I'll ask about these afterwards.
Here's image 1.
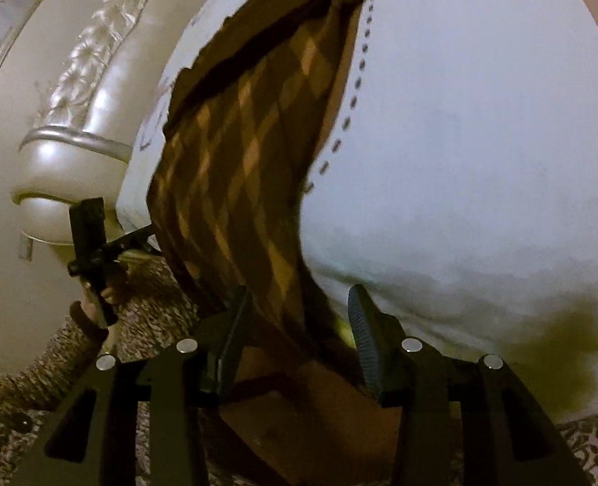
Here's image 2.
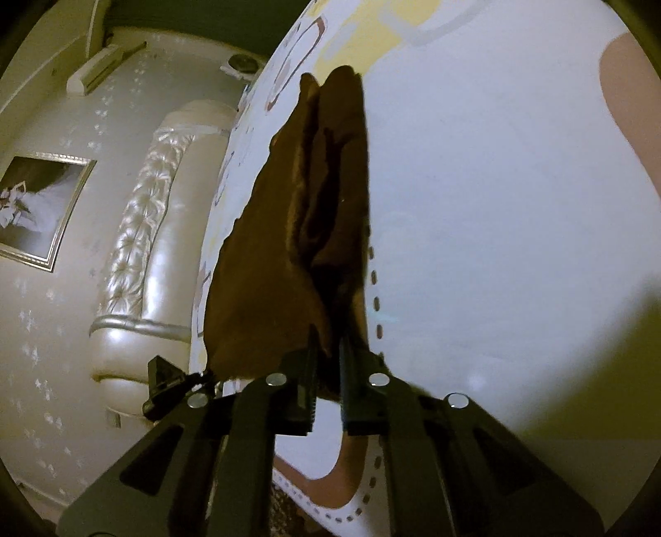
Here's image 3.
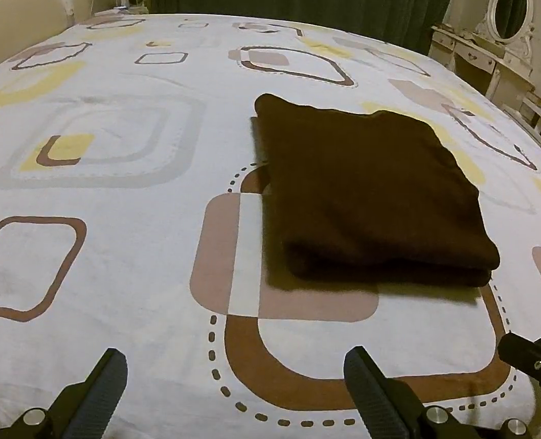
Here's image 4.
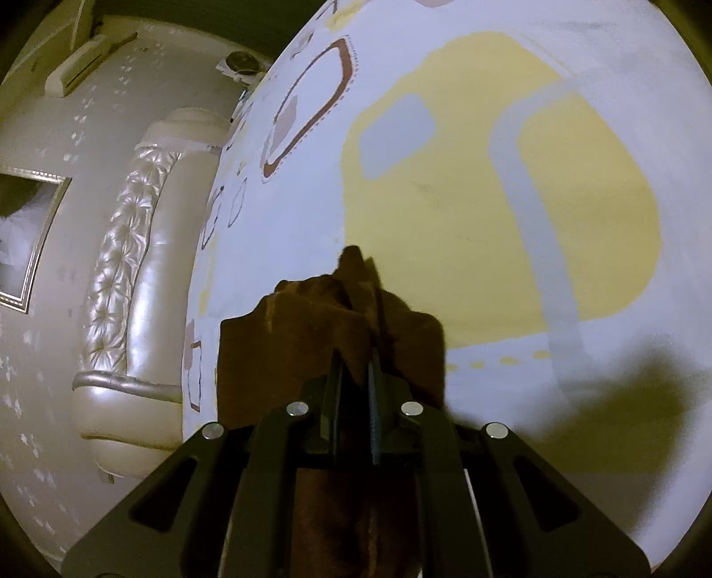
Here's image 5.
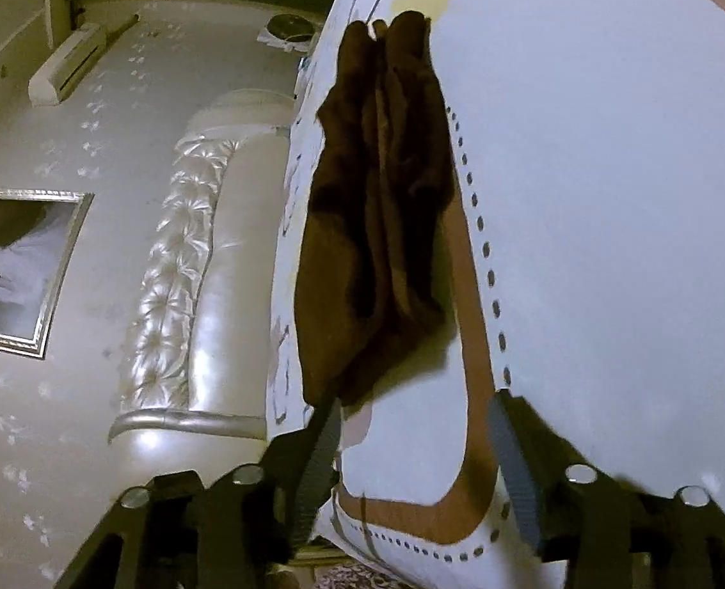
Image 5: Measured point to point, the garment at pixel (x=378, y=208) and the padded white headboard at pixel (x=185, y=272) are 130.9 centimetres apart.
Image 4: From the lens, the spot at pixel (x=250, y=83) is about 168.3 centimetres away.
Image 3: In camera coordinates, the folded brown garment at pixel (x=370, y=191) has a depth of 22.1 centimetres.
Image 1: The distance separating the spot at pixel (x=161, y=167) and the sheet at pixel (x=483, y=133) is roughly 37.4 centimetres.
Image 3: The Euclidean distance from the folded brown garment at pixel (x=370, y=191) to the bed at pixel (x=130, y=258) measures 17.6 centimetres.
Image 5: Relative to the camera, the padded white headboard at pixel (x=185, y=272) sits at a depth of 131.1 centimetres.
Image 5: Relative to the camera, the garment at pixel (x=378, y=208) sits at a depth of 17.1 centimetres.
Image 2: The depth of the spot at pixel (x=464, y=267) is 7.5 centimetres.
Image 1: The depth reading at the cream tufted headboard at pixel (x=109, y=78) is 81.4 centimetres.
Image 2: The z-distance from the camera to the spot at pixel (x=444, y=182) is 8.7 centimetres.
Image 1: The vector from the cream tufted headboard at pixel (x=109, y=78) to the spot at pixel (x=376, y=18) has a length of 121.6 centimetres.
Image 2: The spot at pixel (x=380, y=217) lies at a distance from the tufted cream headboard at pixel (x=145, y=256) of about 125.6 centimetres.
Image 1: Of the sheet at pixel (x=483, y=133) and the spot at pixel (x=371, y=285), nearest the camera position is the sheet at pixel (x=483, y=133).
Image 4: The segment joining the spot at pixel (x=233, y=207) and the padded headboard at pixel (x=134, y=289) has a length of 74.6 centimetres.
